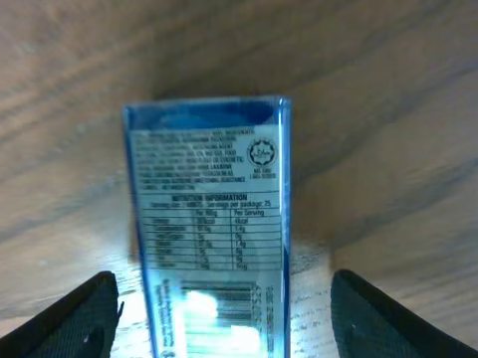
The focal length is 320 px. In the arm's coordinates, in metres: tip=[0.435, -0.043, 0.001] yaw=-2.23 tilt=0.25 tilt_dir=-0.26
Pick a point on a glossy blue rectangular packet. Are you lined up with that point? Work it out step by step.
Glossy blue rectangular packet: pixel (207, 219)
Spot straight below the gripper: (219, 295)
Error right in the picture ≈ -0.001 m
Error up in the picture ≈ 0.029 m
Picture right, in the arm's axes = (cos(yaw), sin(yaw)) = (cos(-2.23), sin(-2.23)) = (-0.612, -0.790)
Picture up, in the arm's axes = (-sin(yaw), cos(yaw)) = (0.790, -0.612)
Move = error right · picture right + error up · picture up = -0.001 · (-0.612, -0.790) + 0.029 · (0.790, -0.612) = (0.024, -0.017) m
New position = tip + move = (0.435, -0.043) + (0.024, -0.017) = (0.459, -0.060) m
Length of the move = √(0.024² + (-0.017)²) = 0.029 m
Lined up (within 0.02 m)? 0.029 ≥ 0.02, so no
